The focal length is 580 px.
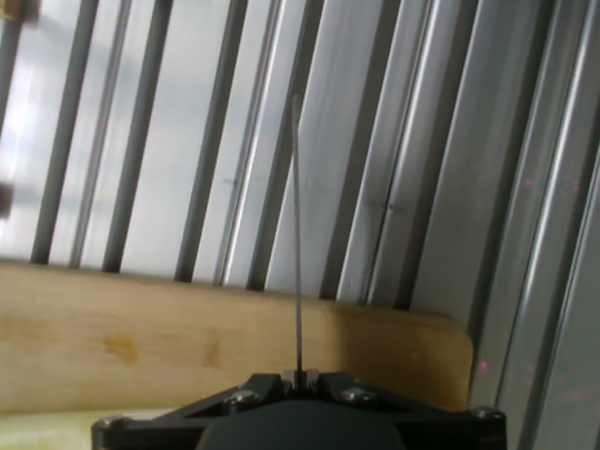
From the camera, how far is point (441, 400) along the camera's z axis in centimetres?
29.7

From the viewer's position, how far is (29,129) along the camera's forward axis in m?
0.320

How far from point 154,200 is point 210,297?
6.2 centimetres

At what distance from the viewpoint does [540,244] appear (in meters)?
0.305

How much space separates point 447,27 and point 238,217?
5.86 inches

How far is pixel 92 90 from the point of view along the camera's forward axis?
317 mm

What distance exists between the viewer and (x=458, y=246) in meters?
0.307

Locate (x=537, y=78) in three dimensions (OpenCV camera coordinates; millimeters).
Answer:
(124, -77, 302)

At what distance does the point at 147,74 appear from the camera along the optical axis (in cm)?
31.5

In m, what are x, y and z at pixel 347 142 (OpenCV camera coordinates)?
(0.025, -0.044, 0.309)

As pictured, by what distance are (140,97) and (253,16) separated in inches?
2.95

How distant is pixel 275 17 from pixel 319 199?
3.91 inches

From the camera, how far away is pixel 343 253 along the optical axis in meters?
0.311

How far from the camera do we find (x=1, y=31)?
31.9 cm

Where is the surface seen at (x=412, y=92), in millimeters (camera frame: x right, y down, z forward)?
(59, -70, 306)

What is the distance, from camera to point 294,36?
309 mm

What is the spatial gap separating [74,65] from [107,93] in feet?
0.078

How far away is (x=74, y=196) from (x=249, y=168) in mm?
97
